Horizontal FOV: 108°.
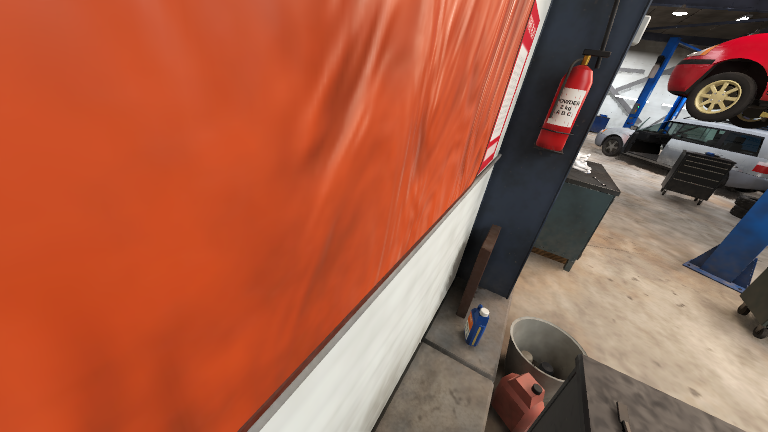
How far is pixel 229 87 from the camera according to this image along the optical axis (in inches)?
4.74

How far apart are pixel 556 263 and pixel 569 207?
619 mm

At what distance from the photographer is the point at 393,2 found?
199 mm

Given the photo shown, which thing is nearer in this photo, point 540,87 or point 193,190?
point 193,190

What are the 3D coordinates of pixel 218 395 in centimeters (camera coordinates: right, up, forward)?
(-10.8, -11.8, 18.4)

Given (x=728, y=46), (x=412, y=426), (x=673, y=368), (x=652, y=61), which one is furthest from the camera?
(x=652, y=61)

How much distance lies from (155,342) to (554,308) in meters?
2.56

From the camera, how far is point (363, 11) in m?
0.18

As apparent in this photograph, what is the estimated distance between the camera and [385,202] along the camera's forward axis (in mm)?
314

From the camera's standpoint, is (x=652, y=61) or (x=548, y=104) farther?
(x=652, y=61)

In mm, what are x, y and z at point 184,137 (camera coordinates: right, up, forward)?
(-79, 31, 112)

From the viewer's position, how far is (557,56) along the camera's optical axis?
1.18 meters

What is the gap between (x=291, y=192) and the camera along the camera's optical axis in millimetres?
176

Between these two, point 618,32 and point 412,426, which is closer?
point 412,426

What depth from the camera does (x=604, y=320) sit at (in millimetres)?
2130

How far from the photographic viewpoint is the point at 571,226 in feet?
8.20

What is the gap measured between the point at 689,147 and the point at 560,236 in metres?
7.71

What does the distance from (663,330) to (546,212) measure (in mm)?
1736

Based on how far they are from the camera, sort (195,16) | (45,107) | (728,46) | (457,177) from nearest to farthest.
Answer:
(45,107) < (195,16) < (457,177) < (728,46)

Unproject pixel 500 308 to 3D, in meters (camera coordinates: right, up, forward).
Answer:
(0.661, -0.525, 1.594)

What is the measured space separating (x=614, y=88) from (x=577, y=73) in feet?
59.01

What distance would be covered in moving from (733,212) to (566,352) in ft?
21.39

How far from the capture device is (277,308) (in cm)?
20.7
